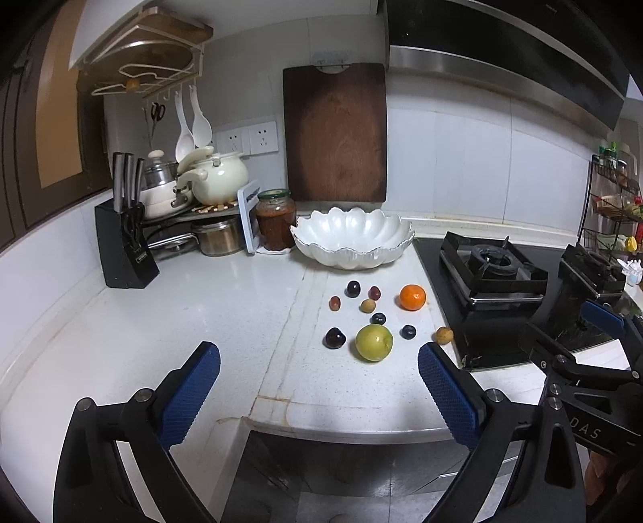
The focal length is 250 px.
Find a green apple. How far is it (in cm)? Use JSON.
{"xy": [374, 342], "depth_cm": 28.7}
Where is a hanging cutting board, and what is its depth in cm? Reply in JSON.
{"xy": [335, 133], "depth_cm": 56.0}
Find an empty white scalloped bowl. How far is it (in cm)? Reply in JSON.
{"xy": [351, 237], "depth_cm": 64.5}
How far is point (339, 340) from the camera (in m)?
0.324
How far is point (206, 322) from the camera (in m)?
0.393
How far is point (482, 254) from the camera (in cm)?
45.8
